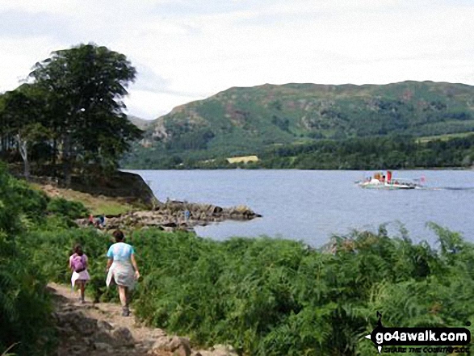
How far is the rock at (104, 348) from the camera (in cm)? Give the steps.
Edge pixels: (93, 345), (113, 349)
Actual size: about 31.0 cm
Apparent size = sqrt((113 - 93)^2 + (349 - 345)^2) = 20 px
Focal length: about 640 px
Depth = focal length * actual size / apparent size = 640 * 31.0 / 20 = 992.0 cm
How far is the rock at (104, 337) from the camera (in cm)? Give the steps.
Edge pixels: (93, 336), (113, 340)
Actual size: about 33.8 cm
Apparent size = sqrt((113 - 93)^2 + (340 - 336)^2) = 20 px
Depth = focal length * actual size / apparent size = 640 * 33.8 / 20 = 1081.6 cm
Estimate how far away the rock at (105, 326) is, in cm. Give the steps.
Edge pixels: (96, 323), (113, 328)
Actual size: about 30.9 cm
Apparent size = sqrt((113 - 96)^2 + (328 - 323)^2) = 18 px
Depth = focal length * actual size / apparent size = 640 * 30.9 / 18 = 1098.7 cm
